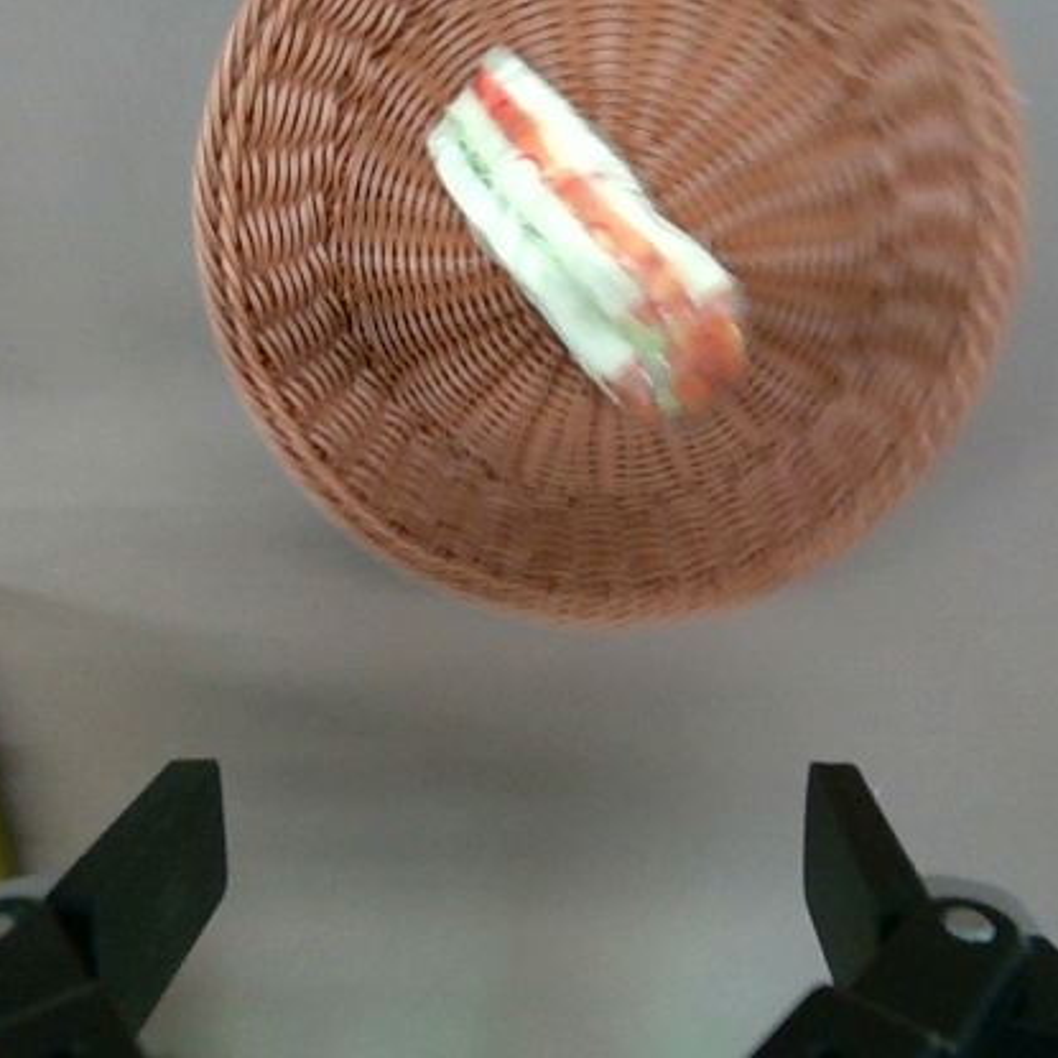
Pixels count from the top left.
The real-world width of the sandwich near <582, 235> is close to 5 cm.
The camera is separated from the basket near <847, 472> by 39 cm.
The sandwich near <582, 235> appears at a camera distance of 30 cm.
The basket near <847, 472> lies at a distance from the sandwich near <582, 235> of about 15 cm.
